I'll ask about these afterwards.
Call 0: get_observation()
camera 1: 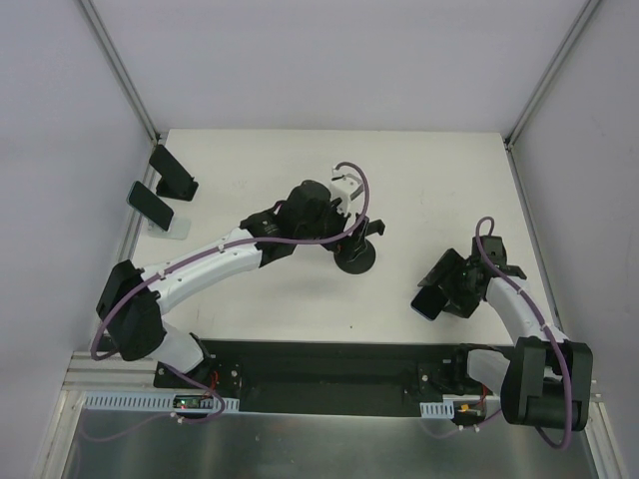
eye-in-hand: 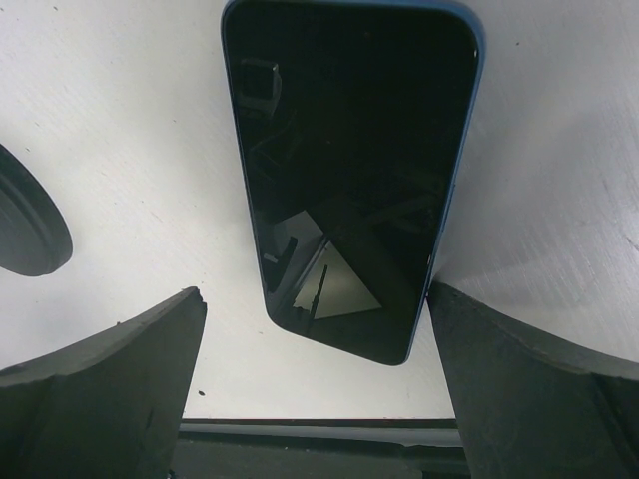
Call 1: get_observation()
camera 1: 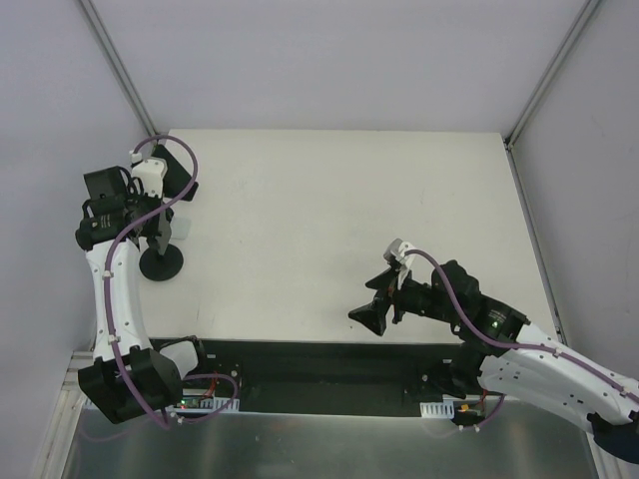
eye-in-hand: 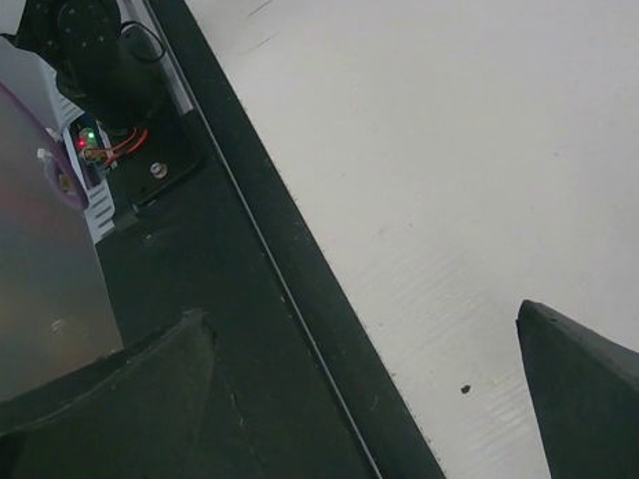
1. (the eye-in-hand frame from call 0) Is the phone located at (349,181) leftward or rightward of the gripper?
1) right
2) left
1)
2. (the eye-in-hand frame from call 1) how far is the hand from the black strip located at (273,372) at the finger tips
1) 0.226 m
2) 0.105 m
1)
